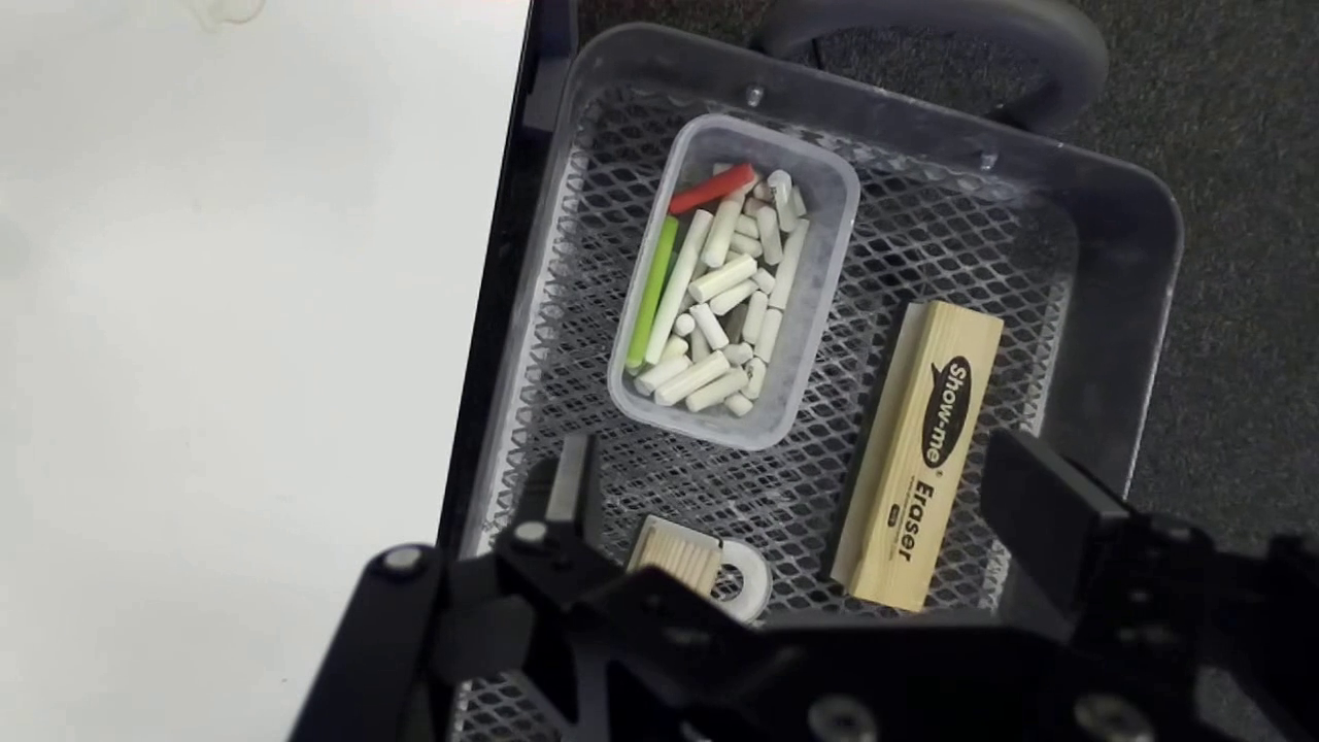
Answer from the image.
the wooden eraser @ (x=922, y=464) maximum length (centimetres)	15.1
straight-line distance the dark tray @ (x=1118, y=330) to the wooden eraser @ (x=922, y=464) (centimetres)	11.9
